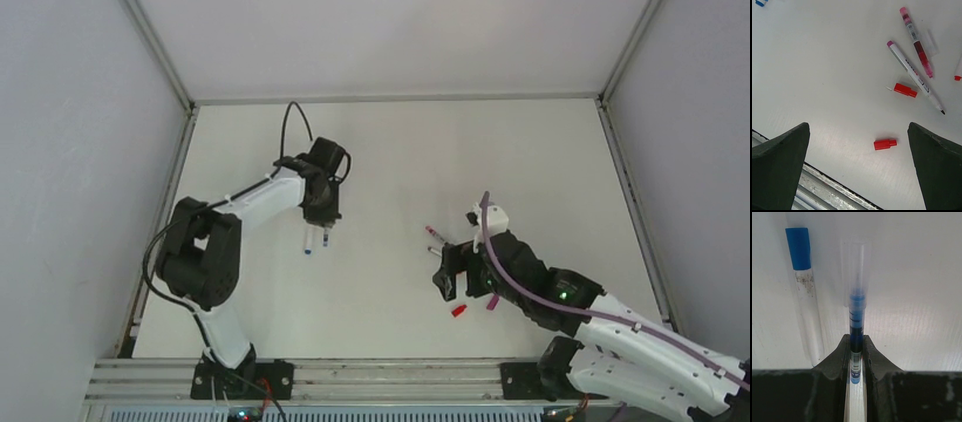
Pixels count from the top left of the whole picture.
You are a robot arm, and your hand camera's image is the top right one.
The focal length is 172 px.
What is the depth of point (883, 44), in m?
0.27
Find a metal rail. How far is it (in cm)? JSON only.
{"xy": [828, 192], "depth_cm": 29.2}
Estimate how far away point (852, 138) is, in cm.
28.2
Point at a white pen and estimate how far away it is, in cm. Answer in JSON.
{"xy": [914, 76], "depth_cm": 25.0}
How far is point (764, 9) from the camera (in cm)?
33.7
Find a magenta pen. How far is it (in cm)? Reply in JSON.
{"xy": [916, 41], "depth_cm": 25.1}
